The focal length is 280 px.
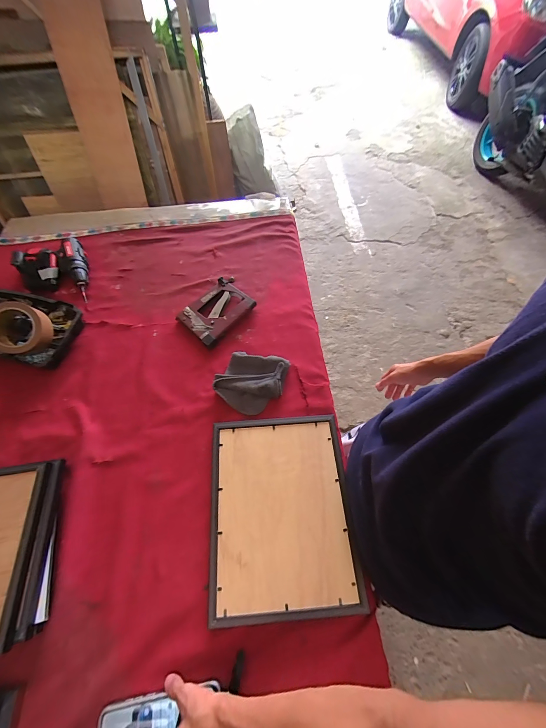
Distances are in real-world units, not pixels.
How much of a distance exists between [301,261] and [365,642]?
79.8cm

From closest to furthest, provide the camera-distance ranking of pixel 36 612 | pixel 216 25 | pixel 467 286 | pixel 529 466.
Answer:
1. pixel 529 466
2. pixel 36 612
3. pixel 216 25
4. pixel 467 286

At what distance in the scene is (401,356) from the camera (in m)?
1.568

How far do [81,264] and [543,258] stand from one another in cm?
267.2

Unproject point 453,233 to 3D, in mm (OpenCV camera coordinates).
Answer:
(1347, -980, 2098)

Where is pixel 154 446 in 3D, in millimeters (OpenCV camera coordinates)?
(-234, 161, 550)

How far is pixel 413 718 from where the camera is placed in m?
0.196

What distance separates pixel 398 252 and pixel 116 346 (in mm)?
1982

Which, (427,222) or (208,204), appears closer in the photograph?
(208,204)

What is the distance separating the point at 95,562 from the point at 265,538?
0.279 m

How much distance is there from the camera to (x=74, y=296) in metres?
0.750

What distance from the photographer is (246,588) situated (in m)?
0.435

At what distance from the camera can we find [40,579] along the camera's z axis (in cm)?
42.3

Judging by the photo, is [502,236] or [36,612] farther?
[502,236]

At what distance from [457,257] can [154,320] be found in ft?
7.026

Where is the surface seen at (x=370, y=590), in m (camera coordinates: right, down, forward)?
(0.152, 0.355, 0.440)

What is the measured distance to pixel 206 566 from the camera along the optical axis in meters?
0.456

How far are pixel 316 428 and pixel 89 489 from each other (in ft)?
1.405

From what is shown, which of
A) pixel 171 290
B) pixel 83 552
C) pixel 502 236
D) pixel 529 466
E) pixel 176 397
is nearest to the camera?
pixel 529 466

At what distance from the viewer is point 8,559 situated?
410 millimetres

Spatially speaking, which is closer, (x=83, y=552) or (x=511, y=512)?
(x=511, y=512)

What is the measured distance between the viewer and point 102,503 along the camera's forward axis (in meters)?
0.494

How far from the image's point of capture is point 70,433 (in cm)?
55.8
